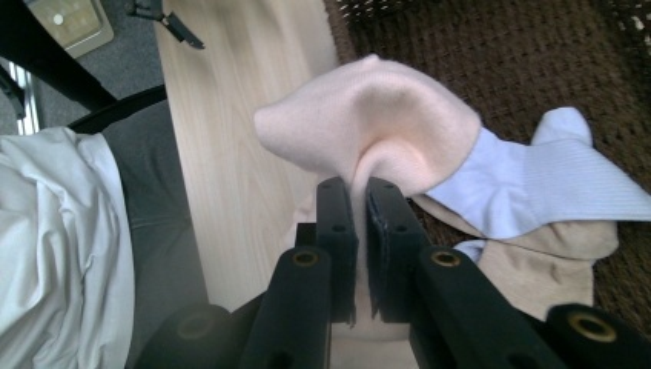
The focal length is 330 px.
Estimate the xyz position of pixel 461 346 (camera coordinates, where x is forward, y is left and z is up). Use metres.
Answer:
(0.053, -0.022, -0.026)

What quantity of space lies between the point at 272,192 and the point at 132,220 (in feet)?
0.684

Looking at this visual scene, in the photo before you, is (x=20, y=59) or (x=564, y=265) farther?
(x=20, y=59)

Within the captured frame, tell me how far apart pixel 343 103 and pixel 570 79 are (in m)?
0.303

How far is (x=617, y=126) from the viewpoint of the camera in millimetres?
288

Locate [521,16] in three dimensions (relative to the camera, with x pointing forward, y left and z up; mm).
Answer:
(319, -190, 163)

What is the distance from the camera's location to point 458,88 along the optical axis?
0.317 meters

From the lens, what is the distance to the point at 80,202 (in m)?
0.373

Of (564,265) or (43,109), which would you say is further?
(43,109)

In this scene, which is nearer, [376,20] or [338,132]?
[338,132]

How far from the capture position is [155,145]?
443 mm

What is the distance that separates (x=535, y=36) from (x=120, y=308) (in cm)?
52.7

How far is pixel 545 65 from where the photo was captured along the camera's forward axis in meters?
0.308

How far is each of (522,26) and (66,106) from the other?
1508mm

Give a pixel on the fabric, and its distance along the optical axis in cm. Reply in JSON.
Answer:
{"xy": [369, 123], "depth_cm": 11.5}

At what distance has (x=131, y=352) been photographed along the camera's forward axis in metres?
0.388

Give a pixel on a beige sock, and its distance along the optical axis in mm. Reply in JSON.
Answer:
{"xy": [538, 265], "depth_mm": 262}

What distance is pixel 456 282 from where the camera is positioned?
0.211 ft

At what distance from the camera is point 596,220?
249 mm
